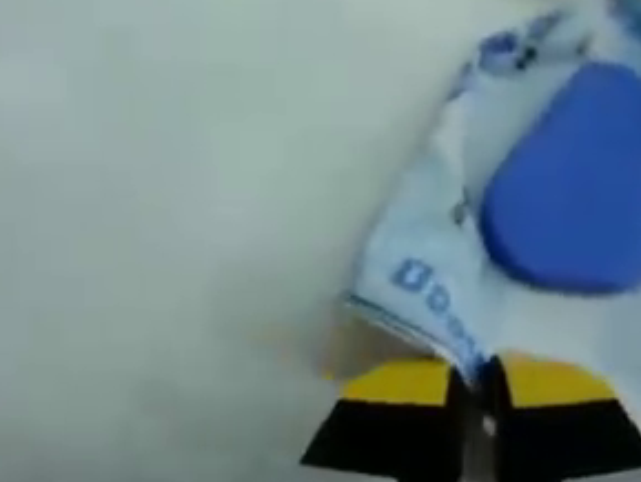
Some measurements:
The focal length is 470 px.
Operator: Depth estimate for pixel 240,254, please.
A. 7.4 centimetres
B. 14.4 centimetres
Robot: B.
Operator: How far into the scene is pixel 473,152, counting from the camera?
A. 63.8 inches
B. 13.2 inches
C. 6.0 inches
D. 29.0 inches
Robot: C.
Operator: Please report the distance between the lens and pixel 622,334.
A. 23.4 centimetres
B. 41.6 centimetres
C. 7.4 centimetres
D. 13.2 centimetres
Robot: D.
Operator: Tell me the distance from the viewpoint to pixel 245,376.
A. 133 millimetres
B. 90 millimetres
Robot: A.
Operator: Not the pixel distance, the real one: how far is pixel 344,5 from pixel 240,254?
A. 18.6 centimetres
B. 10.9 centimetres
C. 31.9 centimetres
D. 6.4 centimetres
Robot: B.
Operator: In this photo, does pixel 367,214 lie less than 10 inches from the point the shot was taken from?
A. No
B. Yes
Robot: B.
